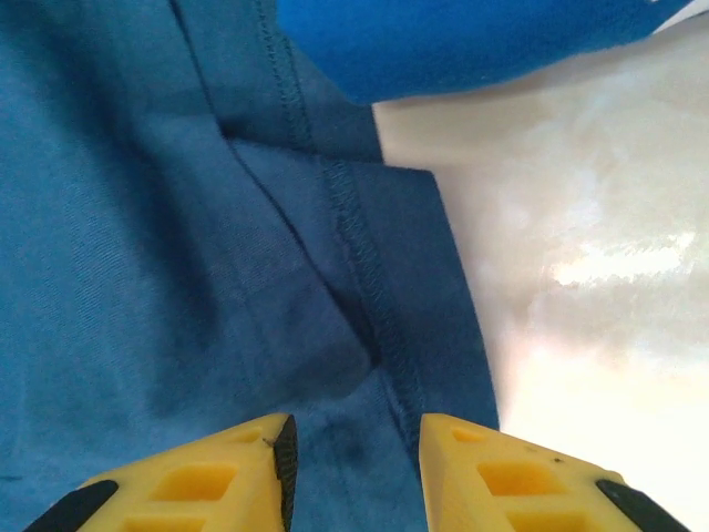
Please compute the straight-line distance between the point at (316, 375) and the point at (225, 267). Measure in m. About 0.038m apart.
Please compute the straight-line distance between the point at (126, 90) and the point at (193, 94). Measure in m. About 0.021m apart.
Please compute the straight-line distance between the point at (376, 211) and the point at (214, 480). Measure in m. About 0.070m apart.
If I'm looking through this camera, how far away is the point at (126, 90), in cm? Looks like 12.9cm.
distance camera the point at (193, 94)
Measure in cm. About 12.7cm.
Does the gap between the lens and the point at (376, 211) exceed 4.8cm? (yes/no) Yes
